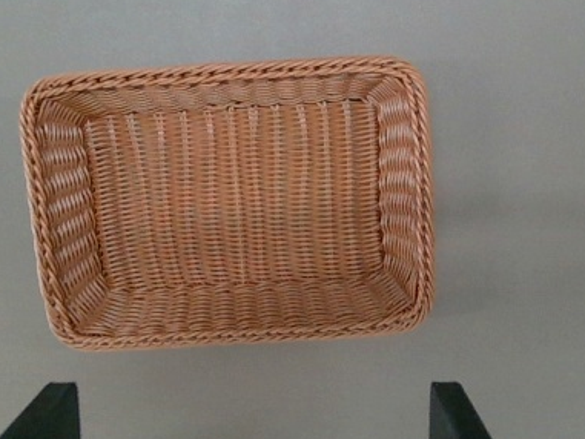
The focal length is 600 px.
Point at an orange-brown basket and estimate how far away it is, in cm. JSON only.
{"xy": [218, 203], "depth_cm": 56.4}
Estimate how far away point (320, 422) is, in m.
0.60
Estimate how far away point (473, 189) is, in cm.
56.8
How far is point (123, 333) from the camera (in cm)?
52.7
